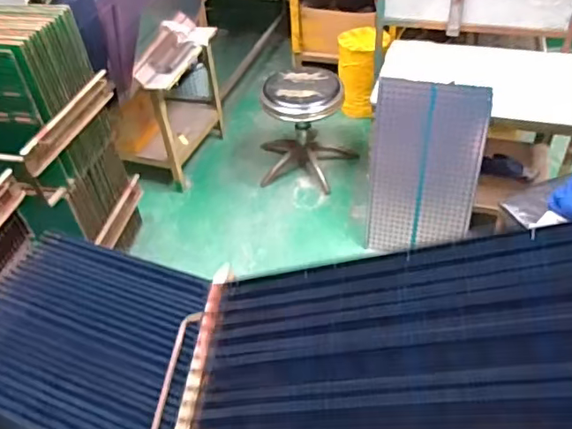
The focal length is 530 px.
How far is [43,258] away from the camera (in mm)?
1003

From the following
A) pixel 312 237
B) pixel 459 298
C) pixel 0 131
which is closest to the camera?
pixel 459 298

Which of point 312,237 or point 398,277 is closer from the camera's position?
point 398,277

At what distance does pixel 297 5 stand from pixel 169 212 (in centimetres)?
112.5

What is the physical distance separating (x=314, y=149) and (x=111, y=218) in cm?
84.4

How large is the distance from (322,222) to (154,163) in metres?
0.659

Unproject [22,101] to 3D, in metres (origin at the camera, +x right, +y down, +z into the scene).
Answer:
(-0.649, -0.279, 1.310)

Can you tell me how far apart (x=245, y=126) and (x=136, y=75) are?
0.660m

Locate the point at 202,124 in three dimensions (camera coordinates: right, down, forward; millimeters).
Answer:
(-338, -366, 2153)

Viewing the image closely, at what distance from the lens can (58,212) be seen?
1.457m

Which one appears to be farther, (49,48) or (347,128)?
(347,128)

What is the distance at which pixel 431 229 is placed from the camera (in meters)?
1.690

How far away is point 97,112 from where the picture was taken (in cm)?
153.2

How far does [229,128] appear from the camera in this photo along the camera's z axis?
2.288 m

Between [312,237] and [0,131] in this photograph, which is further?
[312,237]

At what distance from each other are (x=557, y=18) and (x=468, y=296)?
1.635 metres

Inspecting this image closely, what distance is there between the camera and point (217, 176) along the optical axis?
2074 millimetres

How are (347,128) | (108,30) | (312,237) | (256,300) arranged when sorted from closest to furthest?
1. (256,300)
2. (108,30)
3. (312,237)
4. (347,128)

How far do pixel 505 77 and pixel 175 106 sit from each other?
1.167m

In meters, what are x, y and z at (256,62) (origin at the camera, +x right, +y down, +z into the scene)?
(-0.147, -0.759, 2.652)

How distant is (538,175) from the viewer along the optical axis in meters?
1.776

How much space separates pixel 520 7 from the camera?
5.665 feet

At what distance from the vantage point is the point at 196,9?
6.407 ft
